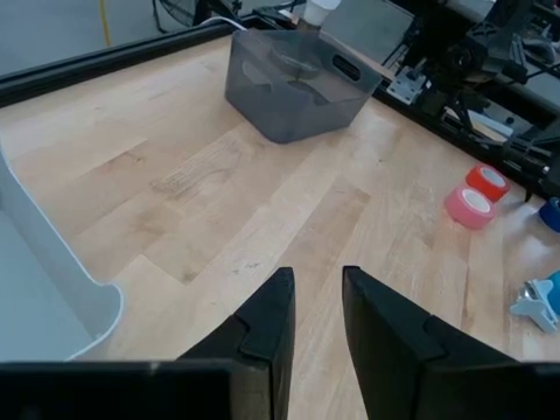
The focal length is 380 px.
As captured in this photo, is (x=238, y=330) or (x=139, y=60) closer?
(x=238, y=330)

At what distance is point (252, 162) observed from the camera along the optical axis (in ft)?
1.429

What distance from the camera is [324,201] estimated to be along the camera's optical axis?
1.423ft

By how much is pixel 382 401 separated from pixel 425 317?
20 millimetres

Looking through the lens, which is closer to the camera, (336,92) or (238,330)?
(238,330)

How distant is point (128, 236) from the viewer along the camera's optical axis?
313 mm

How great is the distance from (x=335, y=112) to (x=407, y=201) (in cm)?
15.2

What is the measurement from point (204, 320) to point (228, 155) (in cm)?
20.4

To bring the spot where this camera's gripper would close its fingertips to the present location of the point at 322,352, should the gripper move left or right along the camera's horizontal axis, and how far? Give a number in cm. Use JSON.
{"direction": "right", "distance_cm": 2.3}

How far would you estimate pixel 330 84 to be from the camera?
1.985 ft

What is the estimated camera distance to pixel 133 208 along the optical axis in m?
0.334

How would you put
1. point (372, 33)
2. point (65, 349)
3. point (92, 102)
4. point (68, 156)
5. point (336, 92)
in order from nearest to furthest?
point (65, 349) < point (68, 156) < point (92, 102) < point (336, 92) < point (372, 33)

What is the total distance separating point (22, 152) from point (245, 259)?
21.9 cm

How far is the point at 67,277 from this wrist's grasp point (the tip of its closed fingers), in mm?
200

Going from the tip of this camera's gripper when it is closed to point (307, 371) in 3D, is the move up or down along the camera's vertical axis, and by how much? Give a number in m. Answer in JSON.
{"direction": "down", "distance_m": 0.103}

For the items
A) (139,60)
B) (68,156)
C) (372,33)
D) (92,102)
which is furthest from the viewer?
(372,33)

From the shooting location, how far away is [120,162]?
0.365 m

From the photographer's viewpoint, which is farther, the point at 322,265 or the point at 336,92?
the point at 336,92

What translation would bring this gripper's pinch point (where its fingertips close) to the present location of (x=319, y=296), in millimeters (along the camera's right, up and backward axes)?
(24, -57, -228)

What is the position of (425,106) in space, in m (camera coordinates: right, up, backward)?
(0.260, 0.185, -0.676)

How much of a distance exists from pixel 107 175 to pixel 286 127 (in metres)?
0.212

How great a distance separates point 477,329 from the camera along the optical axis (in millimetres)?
378

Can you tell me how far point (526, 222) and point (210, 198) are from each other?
1.591 ft

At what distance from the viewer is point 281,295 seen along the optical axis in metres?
0.084

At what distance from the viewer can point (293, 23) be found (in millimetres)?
744

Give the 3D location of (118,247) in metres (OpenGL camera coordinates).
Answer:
(-0.129, -0.030, -0.302)

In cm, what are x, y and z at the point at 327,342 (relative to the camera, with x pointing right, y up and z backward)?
(3.9, -10.9, -30.8)
